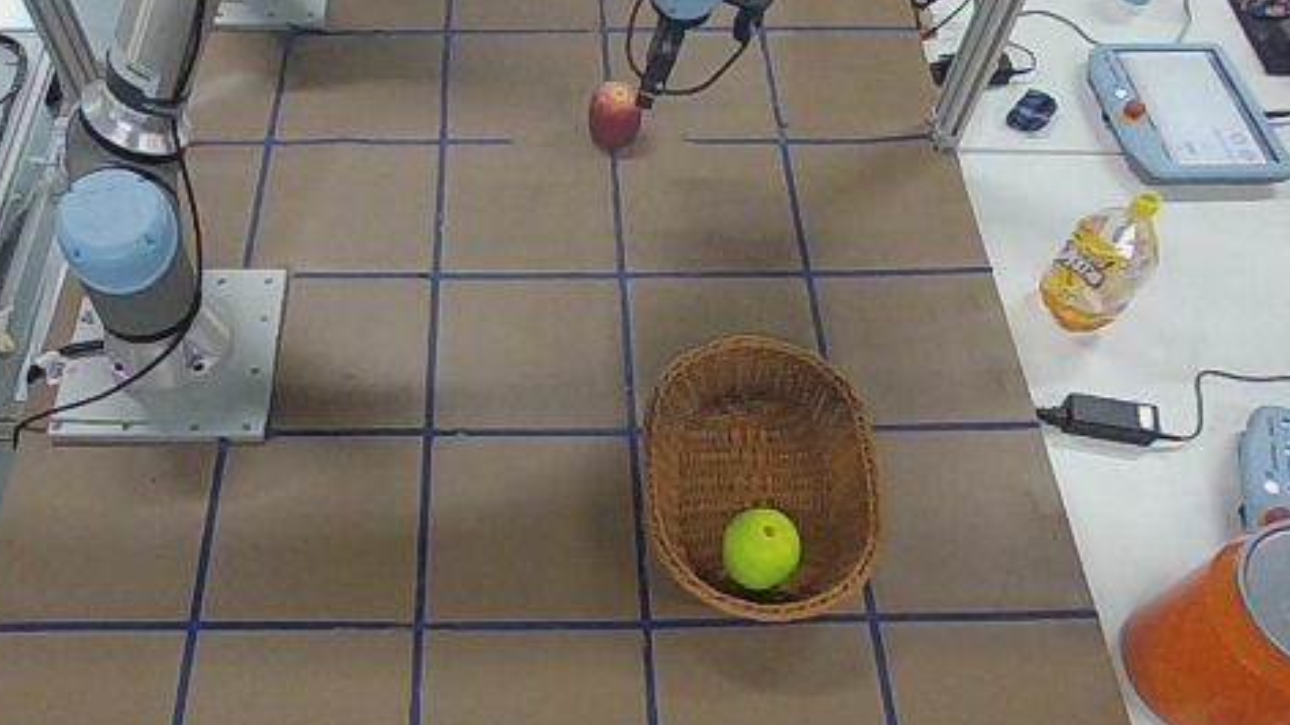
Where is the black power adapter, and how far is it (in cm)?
(1103, 418), 125.6 cm
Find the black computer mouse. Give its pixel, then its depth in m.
(1035, 110), 1.529 m
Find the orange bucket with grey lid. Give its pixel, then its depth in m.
(1285, 628), 0.916 m
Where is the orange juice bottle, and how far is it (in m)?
(1103, 268), 1.263 m
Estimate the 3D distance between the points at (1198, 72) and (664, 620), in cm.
129.8
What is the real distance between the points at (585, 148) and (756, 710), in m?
0.82
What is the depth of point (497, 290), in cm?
129.0
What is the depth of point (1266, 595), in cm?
93.3
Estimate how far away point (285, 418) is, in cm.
119.1
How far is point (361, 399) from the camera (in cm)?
120.8
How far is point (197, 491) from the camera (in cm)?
114.5
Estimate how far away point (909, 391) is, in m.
1.20
